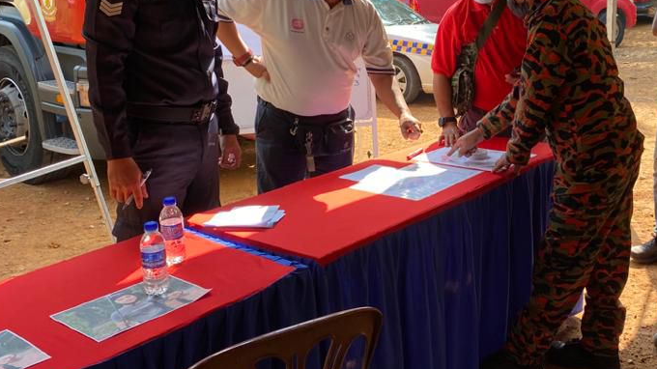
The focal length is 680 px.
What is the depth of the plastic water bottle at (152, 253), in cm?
169.6
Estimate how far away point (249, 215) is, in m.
2.15
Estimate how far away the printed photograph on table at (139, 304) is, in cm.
159.2
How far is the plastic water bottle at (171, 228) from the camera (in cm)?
189.4
